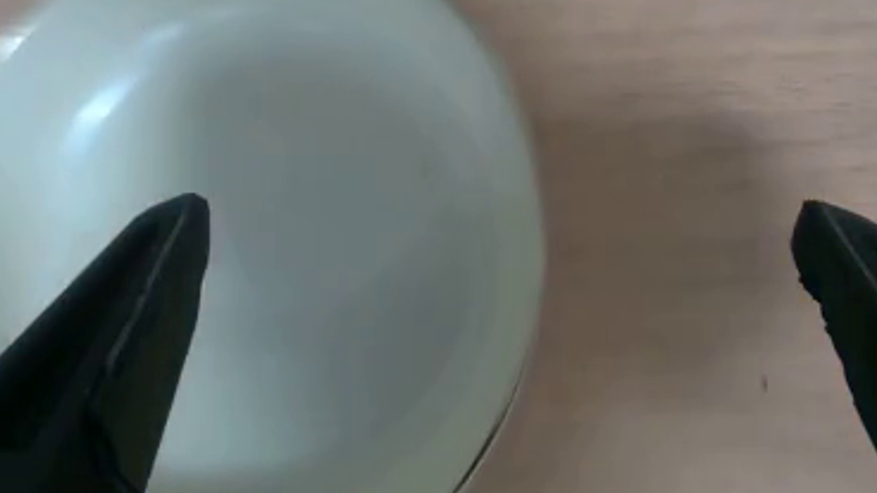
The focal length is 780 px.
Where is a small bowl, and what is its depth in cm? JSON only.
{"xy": [237, 263], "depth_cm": 17.7}
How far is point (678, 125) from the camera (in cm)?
15.7
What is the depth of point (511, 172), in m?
0.164
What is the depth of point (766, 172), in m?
0.151
